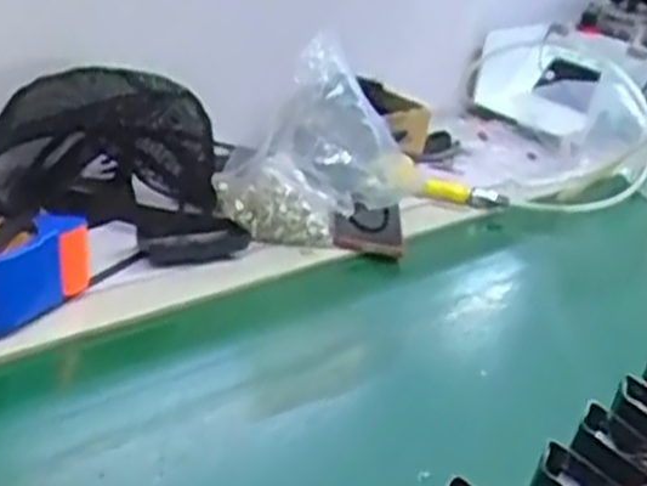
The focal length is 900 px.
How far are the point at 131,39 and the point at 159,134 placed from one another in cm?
50.0

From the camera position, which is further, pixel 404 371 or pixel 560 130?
pixel 560 130

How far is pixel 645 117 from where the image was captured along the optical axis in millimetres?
1323

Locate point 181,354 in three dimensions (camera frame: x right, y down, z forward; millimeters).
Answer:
(-132, 104, 841)

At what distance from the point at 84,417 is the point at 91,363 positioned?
1.80 inches

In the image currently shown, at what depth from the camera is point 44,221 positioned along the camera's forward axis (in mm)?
758

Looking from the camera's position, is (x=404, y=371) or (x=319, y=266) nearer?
(x=319, y=266)

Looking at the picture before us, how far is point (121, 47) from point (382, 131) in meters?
0.700

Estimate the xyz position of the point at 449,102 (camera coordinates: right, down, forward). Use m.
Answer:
(0.222, -0.247, 1.601)

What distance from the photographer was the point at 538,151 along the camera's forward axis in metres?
1.461

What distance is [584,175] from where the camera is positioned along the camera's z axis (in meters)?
1.386

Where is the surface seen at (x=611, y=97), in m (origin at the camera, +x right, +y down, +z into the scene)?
(0.429, -0.216, 1.361)

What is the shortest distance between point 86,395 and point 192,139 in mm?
318

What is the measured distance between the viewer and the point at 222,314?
866 mm

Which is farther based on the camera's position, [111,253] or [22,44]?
[22,44]

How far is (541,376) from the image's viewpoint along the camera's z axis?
1.052 metres

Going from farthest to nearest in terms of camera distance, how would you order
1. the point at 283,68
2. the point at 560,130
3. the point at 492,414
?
the point at 560,130
the point at 283,68
the point at 492,414

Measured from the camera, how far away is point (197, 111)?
959mm

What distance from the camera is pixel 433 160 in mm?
1318

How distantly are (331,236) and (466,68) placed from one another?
0.669m

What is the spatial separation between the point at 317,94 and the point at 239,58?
0.416m

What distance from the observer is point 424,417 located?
43.02 inches

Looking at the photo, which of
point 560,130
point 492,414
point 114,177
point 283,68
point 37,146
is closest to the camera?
point 37,146
